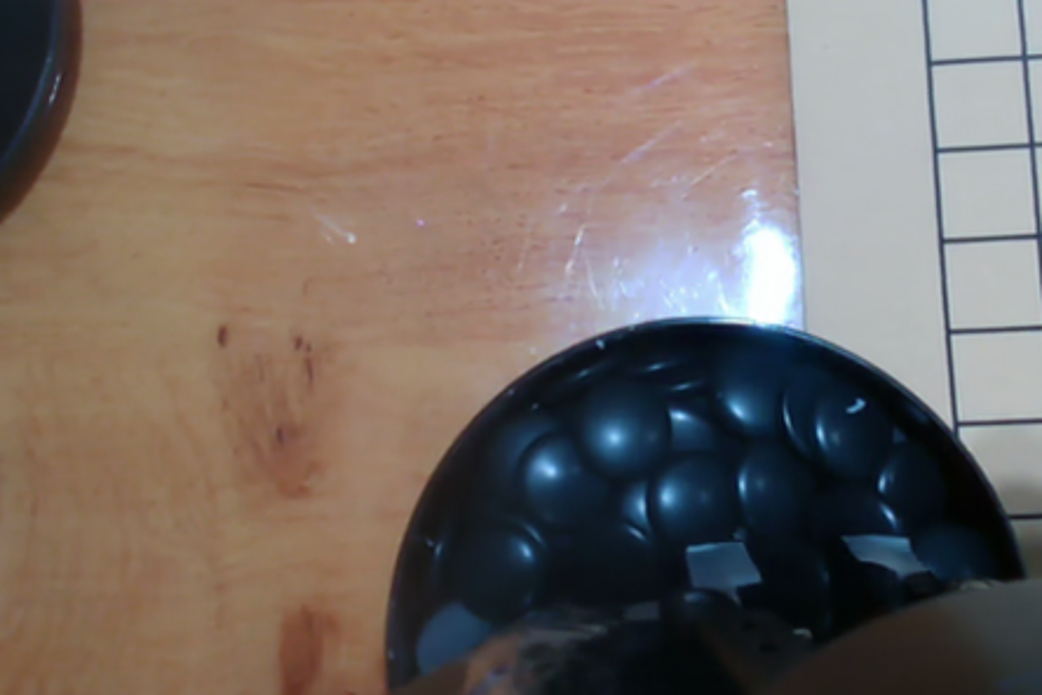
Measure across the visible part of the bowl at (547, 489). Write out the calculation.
Physical size ≈ 11.4 cm
Edges: (413, 515), (969, 457)
Size in the image = √((969 - 413)² + (515 - 457)²) = 559 px
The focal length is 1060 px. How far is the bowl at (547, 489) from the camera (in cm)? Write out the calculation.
Depth = focal length · physical size / size in the image = 1060 · 11.4 / 559 = 21.6 cm
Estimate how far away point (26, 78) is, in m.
0.266
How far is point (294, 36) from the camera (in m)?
0.276
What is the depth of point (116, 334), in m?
0.271
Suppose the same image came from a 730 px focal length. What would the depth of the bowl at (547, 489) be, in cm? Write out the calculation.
Depth = focal length · physical size / size in the image = 730 · 11.4 / 559 = 14.9 cm
